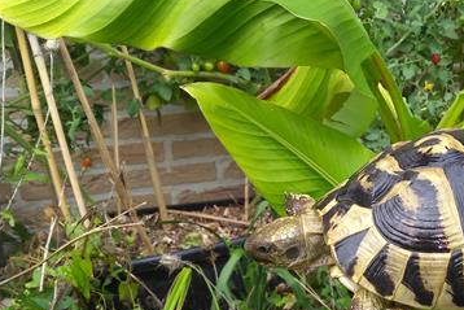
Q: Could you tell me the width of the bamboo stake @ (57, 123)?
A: Looks like 1.2 centimetres.
